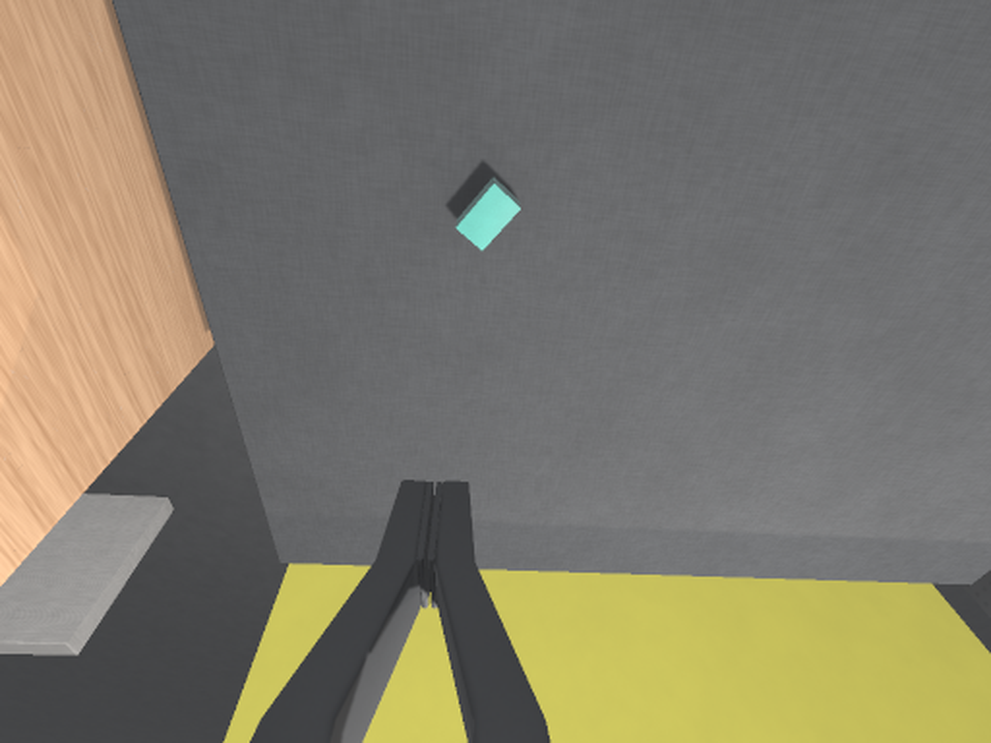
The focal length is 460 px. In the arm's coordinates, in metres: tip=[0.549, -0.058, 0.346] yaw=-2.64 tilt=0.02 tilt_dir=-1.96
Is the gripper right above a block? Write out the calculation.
Block: pixel (488, 213)
Going straight down, the gripper lands at: (464, 207)
Gap right in the image: about 0.016 m
Gap up in the image: about 0.002 m
Image right, in the arm's axes = (cos(yaw), sin(yaw)) = (cos(-2.64), sin(-2.64)) = (-0.877, -0.481)
Image up, in the arm's axes = (-sin(yaw), cos(yaw)) = (0.481, -0.877)
Move = gap right * image right + gap up * image up = 0.016 * (-0.877, -0.481) + 0.002 * (0.481, -0.877) = (-0.013, -0.009) m
Goal = tip + move = (0.549, -0.058) + (-0.013, -0.009) = (0.536, -0.067) m
Distance to move = sqrt((-0.013)^2 + (-0.009)^2) = 0.016 m
Lined up (within 0.02 m)? 0.016 < 0.02, so yes
